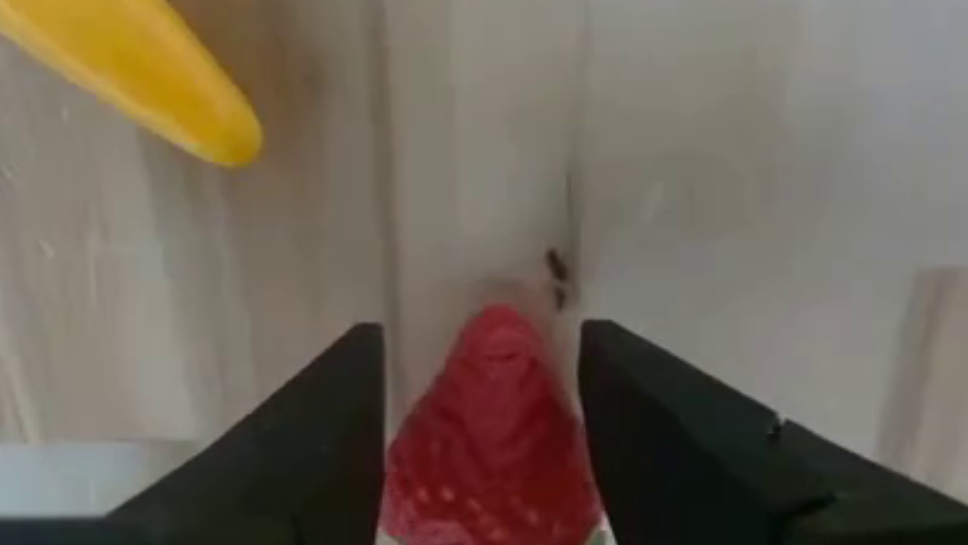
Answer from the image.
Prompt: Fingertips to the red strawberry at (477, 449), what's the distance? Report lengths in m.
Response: 0.014m

